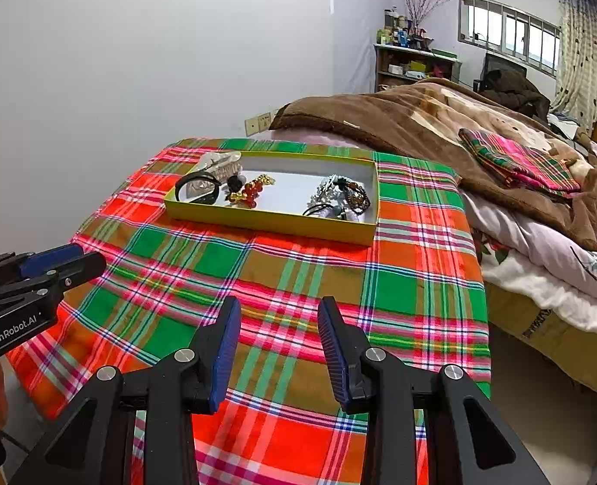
In this image, point (84,150) is behind point (203,277) by roughly 41 centimetres.
The distance between the camera and point (102,127) comes out to 70 centimetres.
By my estimate, point (449,209) is 34 centimetres from the camera.
